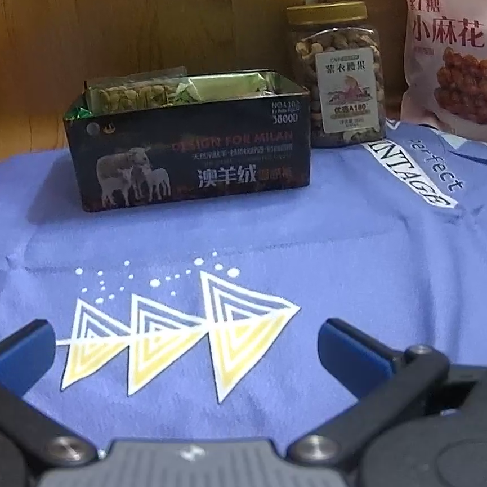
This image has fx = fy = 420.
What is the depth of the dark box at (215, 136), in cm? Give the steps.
Physical size ~ 19.9 cm
Edges: (71, 153), (309, 125)
Apparent size = sqrt((309 - 71)**2 + (153 - 125)**2) = 240 px
Depth = focal length * physical size / apparent size = 420 * 19.9 / 240 = 34.8 cm
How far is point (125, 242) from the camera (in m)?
0.310
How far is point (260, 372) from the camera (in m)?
0.208
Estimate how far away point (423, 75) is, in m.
0.432
